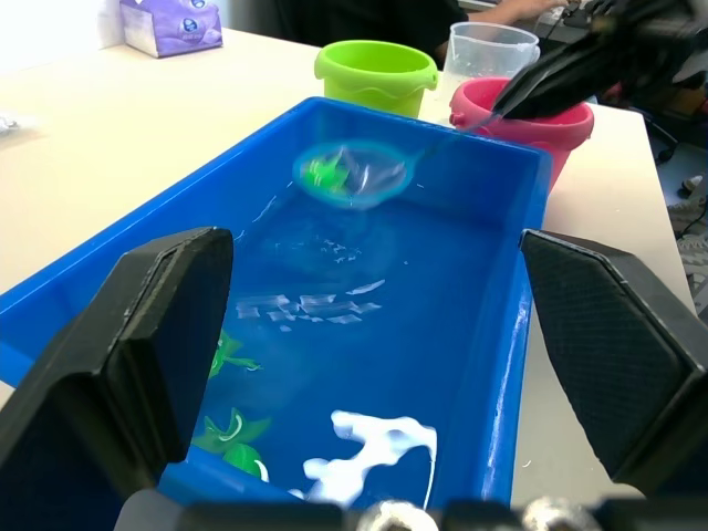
Where along the depth axis is the pink bucket at (547, 134), counting from the camera (mm)? No need to be exact.
=> 280 mm
Where along the depth axis is the surface at (404, 435), counting from the camera (mm)? No need to be exact.
=> 199 mm
Where along the depth axis is the surface at (366, 230), counting from the camera (mm)? No need to be exact.
=> 319 mm
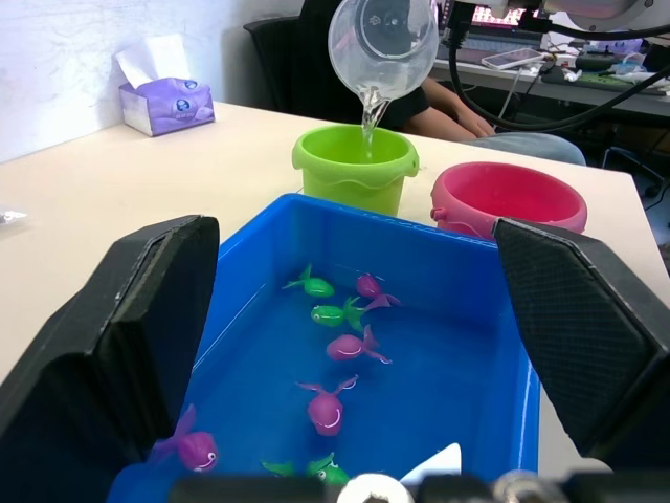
Where along the depth axis is the toy fish at (339, 345), counting from the camera (mm)? No need to be exact.
=> 270 mm
Where along the depth axis is the surface at (613, 381), counting from the camera (mm)? No need to be exact.
=> 61 mm
Where along the depth axis is the cup at (384, 39), counting from the camera (mm)? No need to be exact.
=> 375 mm
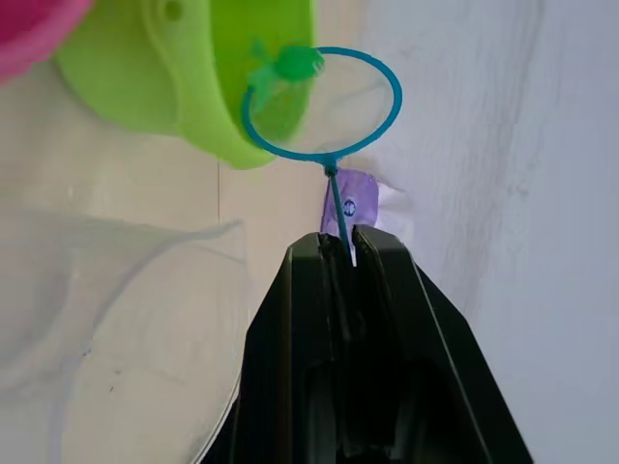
Where along the depth axis is the surface at (537, 197), counting from the camera (mm)? No need to be exact.
=> 613 mm
Where along the depth axis is the green fish at (292, 66), counting from the camera (mm)? No need to be exact.
=> 176 mm
Where along the depth axis is the surface at (398, 319), counting from the camera (mm)? No need to be exact.
=> 61 mm
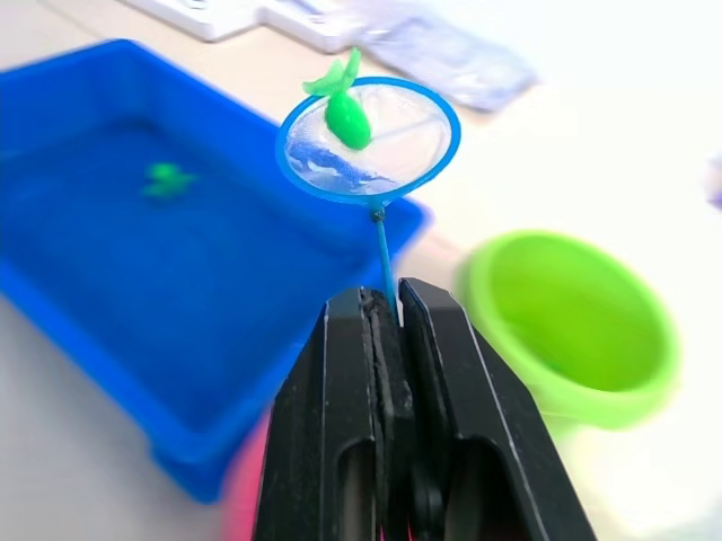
Where along the depth axis is the green fish at (348, 115), counting from the camera (mm)? No need to be exact.
=> 177 mm
Where along the depth axis is the surface at (522, 90), counting from the camera (mm)? No need to be exact.
=> 634 mm
Where along the depth axis is the surface at (449, 333), counting from the camera (mm)? No need to be exact.
=> 68 mm
